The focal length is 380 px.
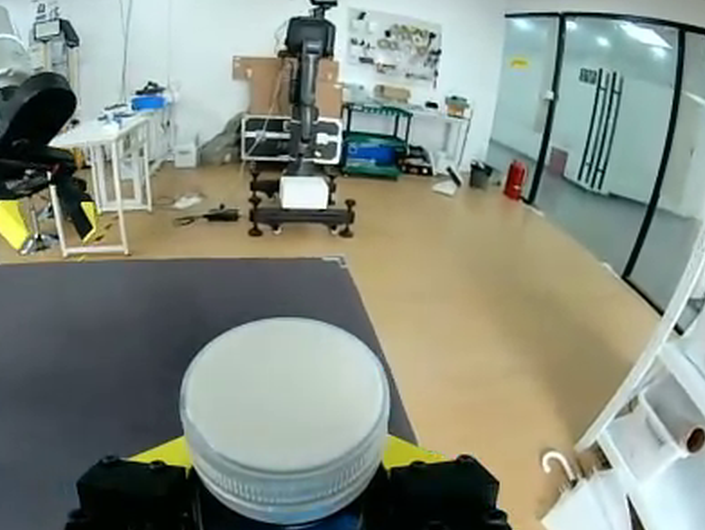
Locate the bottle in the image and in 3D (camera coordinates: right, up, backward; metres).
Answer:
(283, 415), at (-0.011, -0.025, -0.059)

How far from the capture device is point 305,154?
2392mm

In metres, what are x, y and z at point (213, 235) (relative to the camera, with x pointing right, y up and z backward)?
(-0.883, 0.201, -2.333)

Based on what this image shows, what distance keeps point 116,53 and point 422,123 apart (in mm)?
3517

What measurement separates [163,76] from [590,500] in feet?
14.910

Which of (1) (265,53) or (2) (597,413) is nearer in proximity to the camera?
(2) (597,413)

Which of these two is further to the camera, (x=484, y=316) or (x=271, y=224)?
(x=271, y=224)

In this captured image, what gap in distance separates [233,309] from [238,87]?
12.413ft

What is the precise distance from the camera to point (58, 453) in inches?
9.83

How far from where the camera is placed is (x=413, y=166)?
4130mm

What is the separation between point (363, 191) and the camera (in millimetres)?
3406

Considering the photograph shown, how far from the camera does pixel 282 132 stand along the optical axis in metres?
3.260

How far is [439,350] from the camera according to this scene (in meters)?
1.699

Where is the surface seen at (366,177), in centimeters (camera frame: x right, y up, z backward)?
(15.5, 88.1, -378.3)

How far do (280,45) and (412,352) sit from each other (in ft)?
11.116

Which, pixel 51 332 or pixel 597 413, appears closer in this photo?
pixel 51 332

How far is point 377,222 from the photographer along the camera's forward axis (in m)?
2.837

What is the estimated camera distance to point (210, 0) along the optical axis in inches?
119.28
